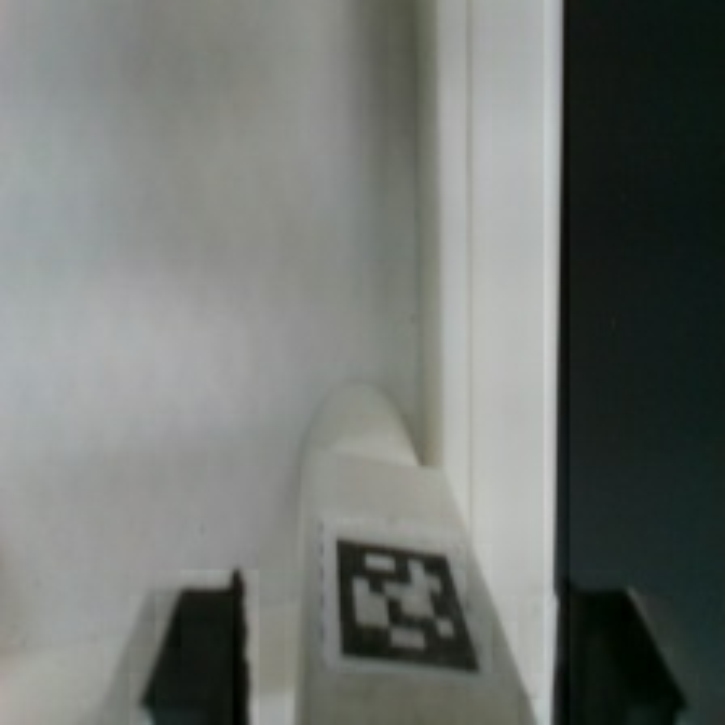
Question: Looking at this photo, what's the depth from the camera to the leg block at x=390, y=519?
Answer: ~3.4 in

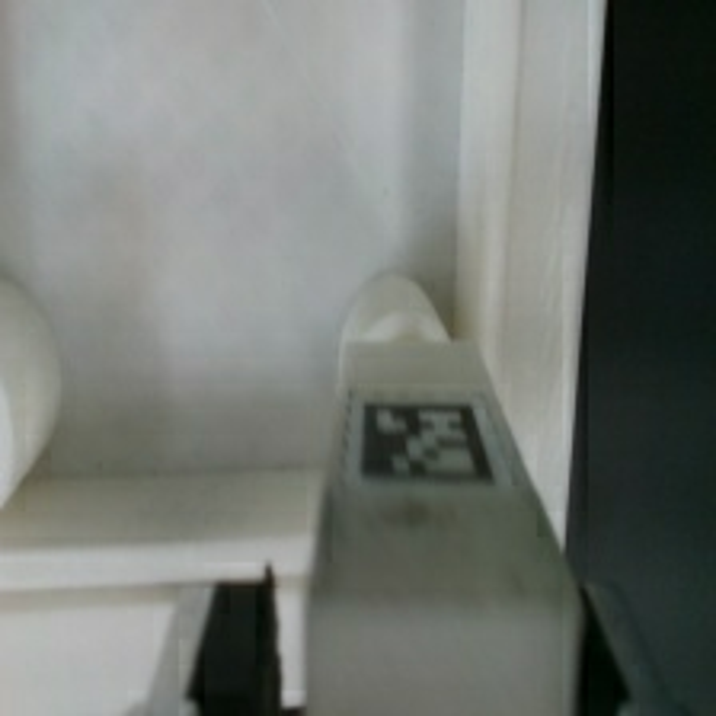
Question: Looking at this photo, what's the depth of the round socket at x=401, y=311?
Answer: ~5.2 in

